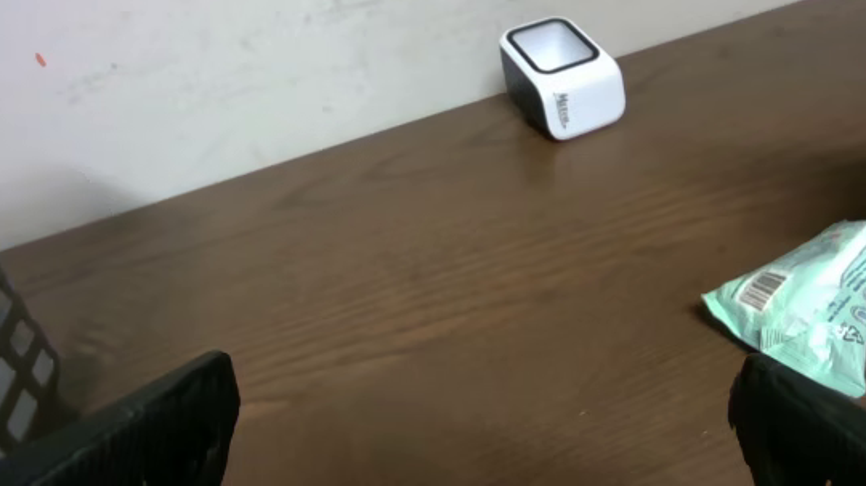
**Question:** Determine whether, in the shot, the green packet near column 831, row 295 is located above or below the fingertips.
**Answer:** Above

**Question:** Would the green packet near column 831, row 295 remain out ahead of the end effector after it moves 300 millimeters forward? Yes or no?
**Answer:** No

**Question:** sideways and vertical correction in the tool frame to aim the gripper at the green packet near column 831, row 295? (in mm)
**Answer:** Right by 187 millimeters / down by 95 millimeters

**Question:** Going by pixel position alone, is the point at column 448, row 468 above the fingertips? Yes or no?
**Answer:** No

